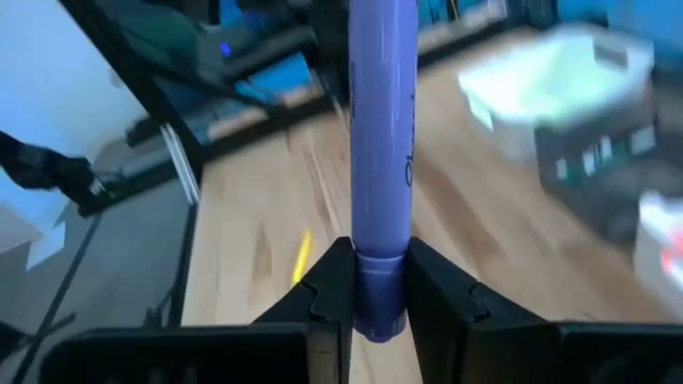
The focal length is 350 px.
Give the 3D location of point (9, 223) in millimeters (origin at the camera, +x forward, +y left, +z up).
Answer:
(2496, 2470, -232)

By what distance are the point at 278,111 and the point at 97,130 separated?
3.543 m

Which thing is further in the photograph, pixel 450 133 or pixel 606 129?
pixel 450 133

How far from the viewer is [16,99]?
2891 millimetres

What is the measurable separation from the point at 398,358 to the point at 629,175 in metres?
0.331

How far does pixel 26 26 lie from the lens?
2778mm

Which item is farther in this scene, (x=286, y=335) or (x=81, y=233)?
(x=81, y=233)

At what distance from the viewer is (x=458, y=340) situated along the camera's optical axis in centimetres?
6.2

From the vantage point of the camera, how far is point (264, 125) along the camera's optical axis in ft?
2.454

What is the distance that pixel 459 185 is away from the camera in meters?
0.470

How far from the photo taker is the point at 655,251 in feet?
0.878

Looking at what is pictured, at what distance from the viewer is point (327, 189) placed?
21.71 inches

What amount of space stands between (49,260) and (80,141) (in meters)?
1.509

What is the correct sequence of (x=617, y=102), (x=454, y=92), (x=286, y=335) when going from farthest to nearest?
(x=454, y=92), (x=617, y=102), (x=286, y=335)

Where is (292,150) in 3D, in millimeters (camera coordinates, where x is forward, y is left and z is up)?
(669, 105, 79)

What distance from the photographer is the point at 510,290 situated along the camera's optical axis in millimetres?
346

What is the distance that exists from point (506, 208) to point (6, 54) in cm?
398.7

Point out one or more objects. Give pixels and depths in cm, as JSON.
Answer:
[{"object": "purple marker", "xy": [381, 140], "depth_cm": 8.5}]
